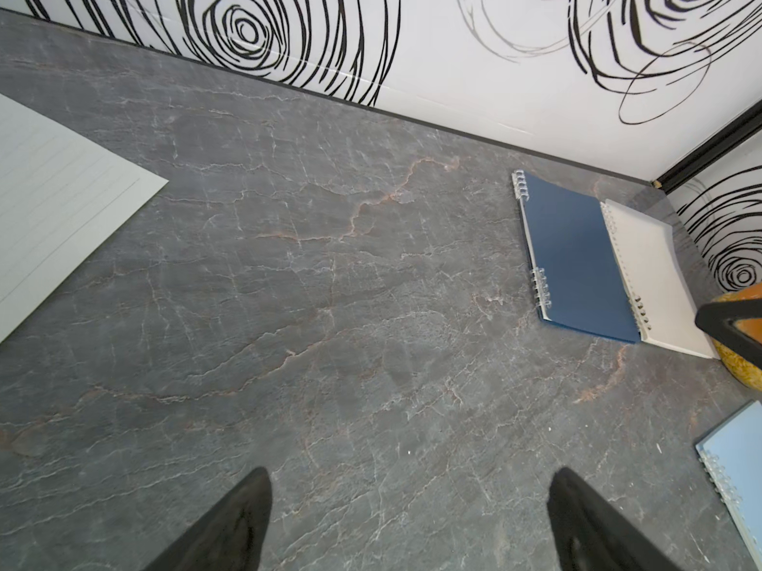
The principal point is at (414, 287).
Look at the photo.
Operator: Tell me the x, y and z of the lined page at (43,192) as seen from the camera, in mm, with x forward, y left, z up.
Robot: (206, 234, 60)
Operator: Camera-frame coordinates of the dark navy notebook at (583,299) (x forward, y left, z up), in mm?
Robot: (383, -200, -7)
